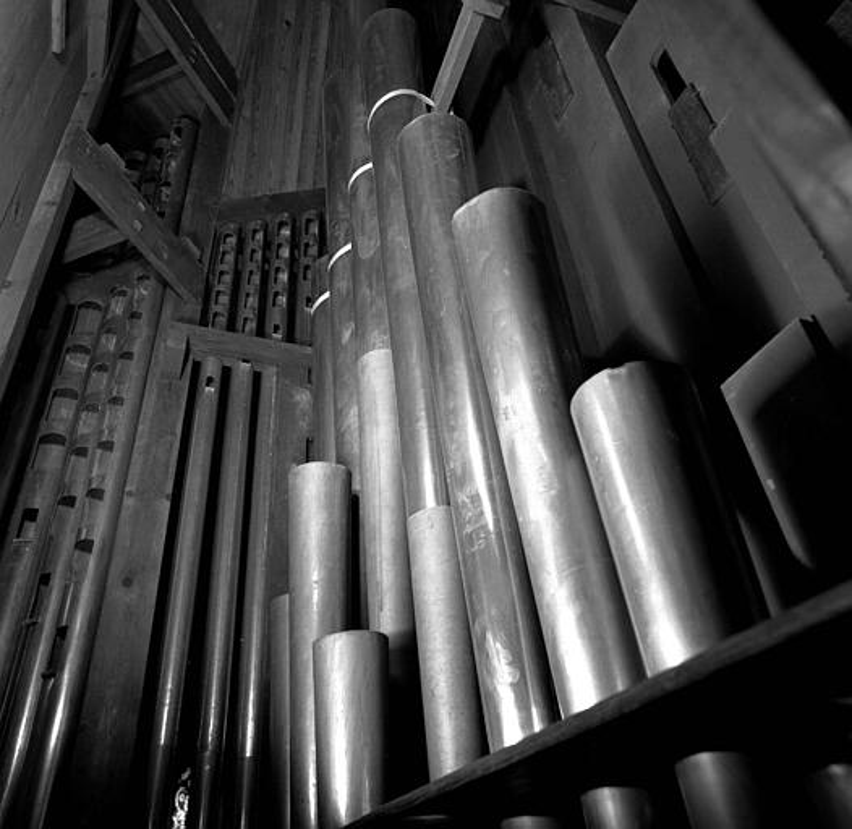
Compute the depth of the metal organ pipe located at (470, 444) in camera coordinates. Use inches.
That's 75.6 inches.
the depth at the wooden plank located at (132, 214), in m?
I'd say 3.695 metres.
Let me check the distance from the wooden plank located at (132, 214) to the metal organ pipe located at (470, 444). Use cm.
I get 213.9 centimetres.
